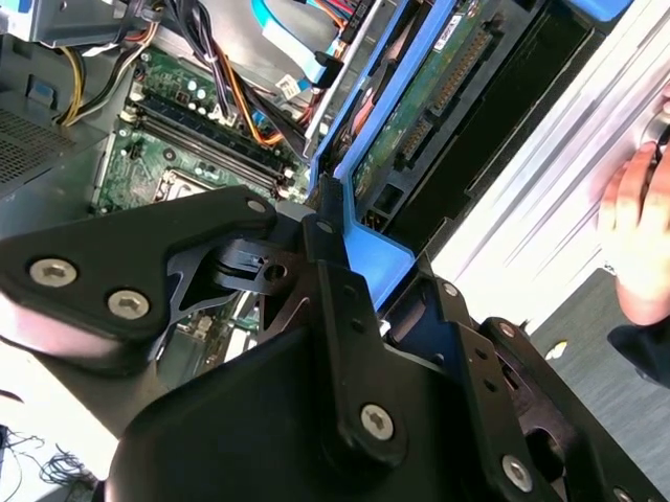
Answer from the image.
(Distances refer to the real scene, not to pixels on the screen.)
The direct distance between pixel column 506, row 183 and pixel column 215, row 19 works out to 12.2 inches.
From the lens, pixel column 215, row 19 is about 13.6 inches away.
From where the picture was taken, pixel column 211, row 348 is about 17.5 inches away.
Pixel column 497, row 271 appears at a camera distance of 18.5 inches.
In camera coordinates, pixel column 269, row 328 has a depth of 4.1 inches.
